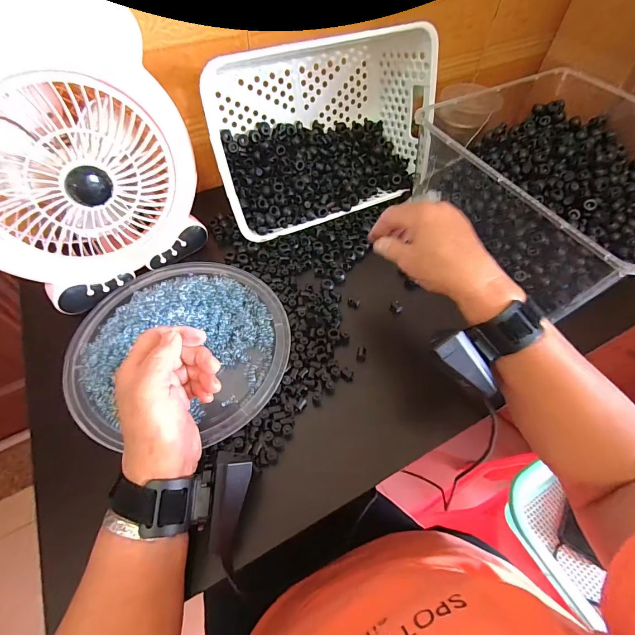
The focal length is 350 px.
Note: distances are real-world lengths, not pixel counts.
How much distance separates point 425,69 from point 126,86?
1.210 ft

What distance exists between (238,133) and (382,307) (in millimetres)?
320

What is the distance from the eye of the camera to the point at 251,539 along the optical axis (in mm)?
311

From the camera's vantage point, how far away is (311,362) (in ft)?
1.27

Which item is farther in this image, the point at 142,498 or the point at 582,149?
the point at 582,149

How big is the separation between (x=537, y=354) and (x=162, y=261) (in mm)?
431

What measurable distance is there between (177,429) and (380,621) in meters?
0.18

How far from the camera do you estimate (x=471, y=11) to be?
58.4 centimetres

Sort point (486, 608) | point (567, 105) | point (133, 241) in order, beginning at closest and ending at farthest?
1. point (486, 608)
2. point (133, 241)
3. point (567, 105)

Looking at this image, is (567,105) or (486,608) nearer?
(486,608)

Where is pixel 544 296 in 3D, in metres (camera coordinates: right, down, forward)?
(0.286, -0.027, 0.439)

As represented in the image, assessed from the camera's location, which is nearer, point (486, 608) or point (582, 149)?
point (486, 608)

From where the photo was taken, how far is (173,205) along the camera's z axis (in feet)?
1.44

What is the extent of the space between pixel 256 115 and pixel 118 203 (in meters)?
0.24

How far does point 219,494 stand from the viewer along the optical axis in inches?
10.73

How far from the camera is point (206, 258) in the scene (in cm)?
51.0

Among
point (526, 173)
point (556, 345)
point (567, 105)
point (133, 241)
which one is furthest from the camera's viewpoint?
point (567, 105)

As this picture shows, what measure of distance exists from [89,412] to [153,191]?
25.4 centimetres

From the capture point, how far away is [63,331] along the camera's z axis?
40.6 cm

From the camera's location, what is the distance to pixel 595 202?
443mm

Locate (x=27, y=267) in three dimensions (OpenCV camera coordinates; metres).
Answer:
(-0.311, -0.054, 0.374)

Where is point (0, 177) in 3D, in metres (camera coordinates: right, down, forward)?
(-0.307, -0.136, 0.337)

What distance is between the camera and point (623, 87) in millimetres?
482
